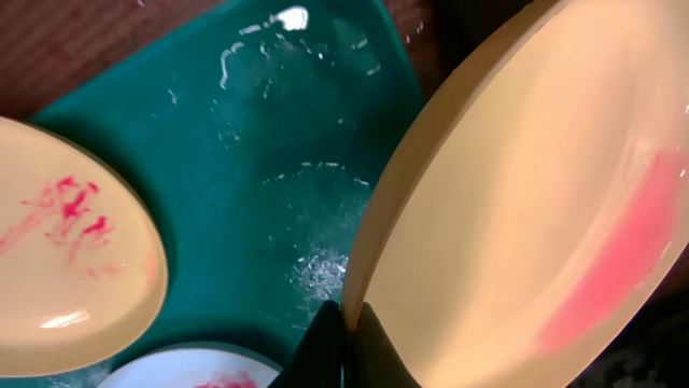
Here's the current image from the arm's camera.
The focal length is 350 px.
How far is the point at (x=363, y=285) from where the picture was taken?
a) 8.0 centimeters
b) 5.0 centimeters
a

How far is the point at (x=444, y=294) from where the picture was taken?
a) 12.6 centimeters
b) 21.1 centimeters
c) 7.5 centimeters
a

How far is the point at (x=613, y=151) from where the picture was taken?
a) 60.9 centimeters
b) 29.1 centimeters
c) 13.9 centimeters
c

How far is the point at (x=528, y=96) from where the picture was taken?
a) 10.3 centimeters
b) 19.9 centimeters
a

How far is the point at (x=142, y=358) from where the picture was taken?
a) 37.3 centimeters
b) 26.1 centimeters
b

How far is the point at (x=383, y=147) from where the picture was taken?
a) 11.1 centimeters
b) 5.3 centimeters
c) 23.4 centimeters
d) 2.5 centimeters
c

